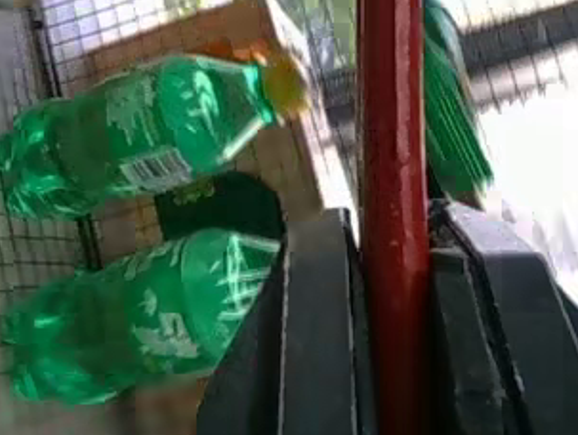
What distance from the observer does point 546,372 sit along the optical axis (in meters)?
0.064

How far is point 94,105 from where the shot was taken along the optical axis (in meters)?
0.351

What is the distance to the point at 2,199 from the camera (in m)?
0.371

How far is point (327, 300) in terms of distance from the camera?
0.072m

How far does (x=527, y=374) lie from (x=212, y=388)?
0.027 m

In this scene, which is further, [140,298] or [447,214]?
[140,298]

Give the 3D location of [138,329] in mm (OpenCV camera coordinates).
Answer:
(-63, 47, 324)

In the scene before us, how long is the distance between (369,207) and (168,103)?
27.6cm

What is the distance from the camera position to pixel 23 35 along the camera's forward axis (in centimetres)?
42.7

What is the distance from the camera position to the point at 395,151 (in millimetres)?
76

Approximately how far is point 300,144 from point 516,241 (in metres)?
0.398

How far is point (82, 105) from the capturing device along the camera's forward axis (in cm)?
35.5

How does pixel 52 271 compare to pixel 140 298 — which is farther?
pixel 52 271

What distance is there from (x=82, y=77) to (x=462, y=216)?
42.0cm

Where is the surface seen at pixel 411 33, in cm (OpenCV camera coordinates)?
(1.3, -2.0, 8.0)

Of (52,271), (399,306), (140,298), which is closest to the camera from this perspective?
(399,306)

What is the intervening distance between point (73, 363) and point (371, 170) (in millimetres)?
286

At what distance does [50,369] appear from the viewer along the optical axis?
0.339 metres

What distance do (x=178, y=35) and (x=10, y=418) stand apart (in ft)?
0.849

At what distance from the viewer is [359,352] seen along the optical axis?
6.8 centimetres

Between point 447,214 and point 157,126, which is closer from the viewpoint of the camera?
point 447,214

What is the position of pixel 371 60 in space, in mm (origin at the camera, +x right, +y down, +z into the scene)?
(9, -17, 80)

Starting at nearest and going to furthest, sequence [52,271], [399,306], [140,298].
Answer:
[399,306] → [140,298] → [52,271]
